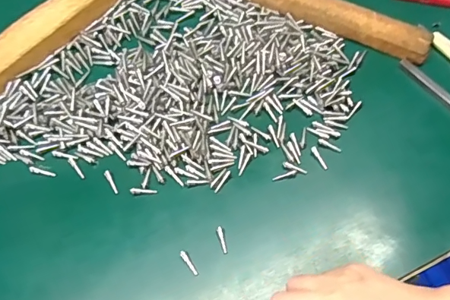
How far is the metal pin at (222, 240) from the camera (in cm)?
39.8
